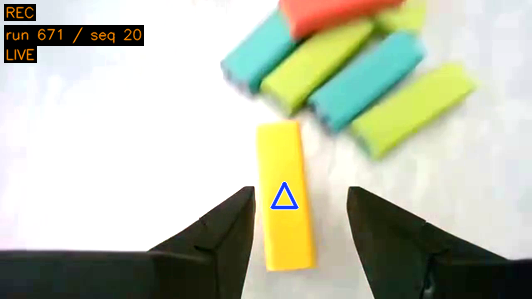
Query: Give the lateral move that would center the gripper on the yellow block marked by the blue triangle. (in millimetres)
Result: 2 millimetres to the left
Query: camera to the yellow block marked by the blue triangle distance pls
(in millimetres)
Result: around 132 millimetres
